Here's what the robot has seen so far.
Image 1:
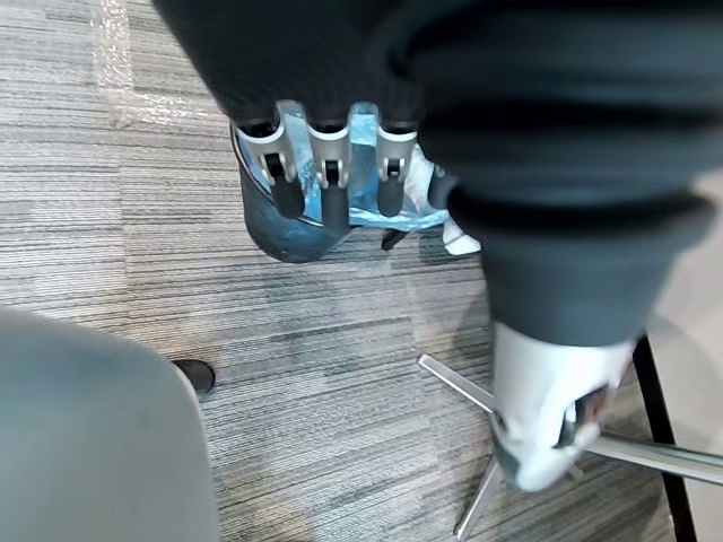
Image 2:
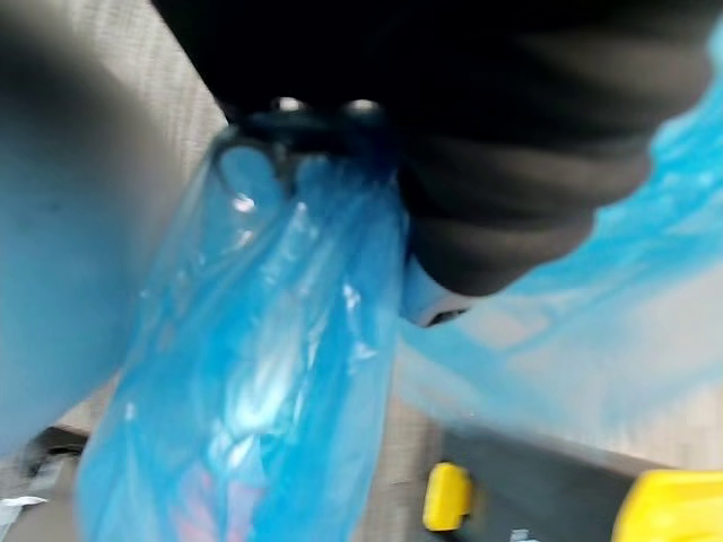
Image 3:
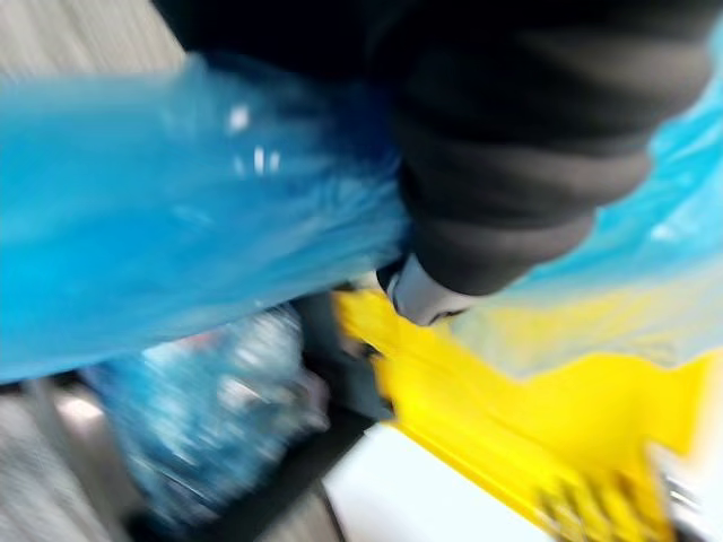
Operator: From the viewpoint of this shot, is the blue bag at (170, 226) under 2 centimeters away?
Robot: no
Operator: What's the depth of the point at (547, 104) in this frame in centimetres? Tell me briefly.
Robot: Maybe 4.6 centimeters.
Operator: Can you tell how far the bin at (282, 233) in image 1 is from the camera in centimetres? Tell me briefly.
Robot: Depth: 48.4 centimeters.
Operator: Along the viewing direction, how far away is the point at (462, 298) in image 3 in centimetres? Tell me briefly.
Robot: Approximately 9.7 centimeters.
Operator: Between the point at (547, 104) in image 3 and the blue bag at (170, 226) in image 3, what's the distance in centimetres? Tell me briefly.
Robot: roughly 6.0 centimeters
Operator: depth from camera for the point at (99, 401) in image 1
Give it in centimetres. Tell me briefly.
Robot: Roughly 12.0 centimeters from the viewpoint.
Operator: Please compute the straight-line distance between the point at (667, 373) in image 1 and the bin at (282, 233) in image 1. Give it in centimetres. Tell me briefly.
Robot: Estimated: 91.8 centimeters.
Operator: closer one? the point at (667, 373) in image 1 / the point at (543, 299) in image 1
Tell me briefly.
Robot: Going with the point at (543, 299) in image 1.
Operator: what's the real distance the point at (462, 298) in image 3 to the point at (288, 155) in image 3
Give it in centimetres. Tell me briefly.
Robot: approx 6.1 centimeters
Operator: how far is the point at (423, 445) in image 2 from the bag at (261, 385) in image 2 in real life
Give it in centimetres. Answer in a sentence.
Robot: It comes to 69.1 centimeters.
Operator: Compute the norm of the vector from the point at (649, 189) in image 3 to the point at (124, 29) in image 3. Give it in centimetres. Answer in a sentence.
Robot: I get 72.9 centimeters.
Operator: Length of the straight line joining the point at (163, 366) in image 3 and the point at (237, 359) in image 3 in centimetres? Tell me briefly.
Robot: roughly 7.7 centimeters
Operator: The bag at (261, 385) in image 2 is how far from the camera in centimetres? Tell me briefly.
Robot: 7.4 centimeters from the camera.
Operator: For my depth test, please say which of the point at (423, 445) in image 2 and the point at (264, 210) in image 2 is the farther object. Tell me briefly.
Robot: Farther: the point at (423, 445) in image 2
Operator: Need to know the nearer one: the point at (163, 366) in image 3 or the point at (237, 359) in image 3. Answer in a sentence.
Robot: It looks like the point at (163, 366) in image 3 is nearer.
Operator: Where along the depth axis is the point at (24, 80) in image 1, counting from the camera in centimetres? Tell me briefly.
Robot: Depth: 50.7 centimeters.
